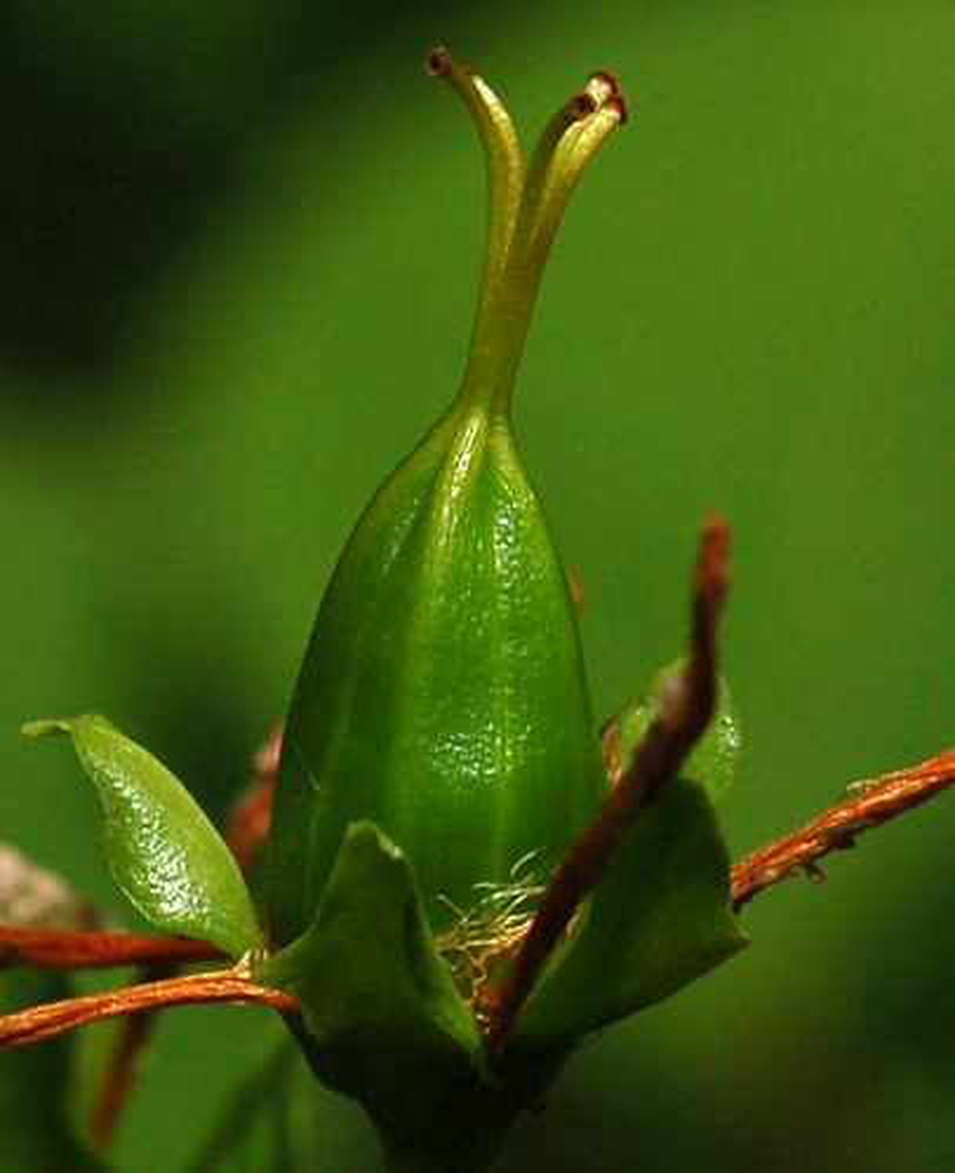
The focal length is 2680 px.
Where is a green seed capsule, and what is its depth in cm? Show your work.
Position in the image: (452, 612)
Edges: (431, 915), (600, 76)
Apparent size = sqrt((600 - 431)^2 + (915 - 76)^2) = 856 px
Real size ≈ 2.3 cm
Depth = focal length * real size / apparent size = 2680 * 2.3 / 856 = 7.2 cm
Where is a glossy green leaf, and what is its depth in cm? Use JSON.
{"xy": [640, 927], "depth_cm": 7.2}
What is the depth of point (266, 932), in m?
0.08
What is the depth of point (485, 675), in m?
0.07
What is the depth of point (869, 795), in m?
0.08
